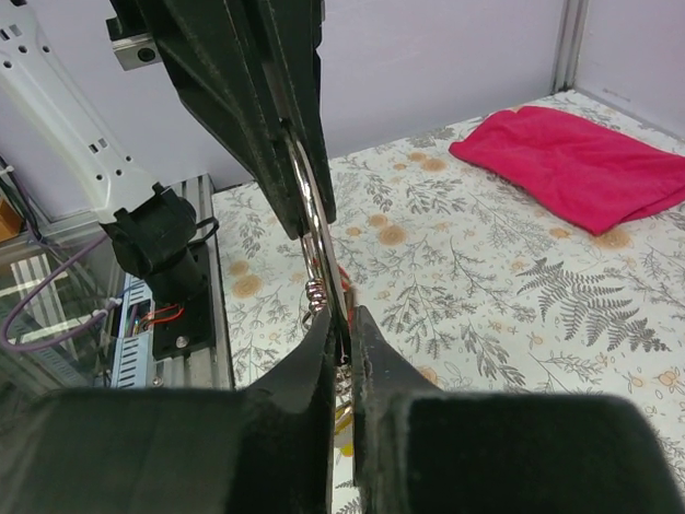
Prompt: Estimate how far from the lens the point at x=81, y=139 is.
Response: 39.6 cm.

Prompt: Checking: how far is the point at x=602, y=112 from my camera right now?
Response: 72.9 cm.

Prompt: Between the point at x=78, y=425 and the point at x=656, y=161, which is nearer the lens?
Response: The point at x=78, y=425.

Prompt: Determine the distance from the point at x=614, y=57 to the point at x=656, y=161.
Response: 27.5 cm.

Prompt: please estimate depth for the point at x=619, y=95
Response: 74.6 cm.

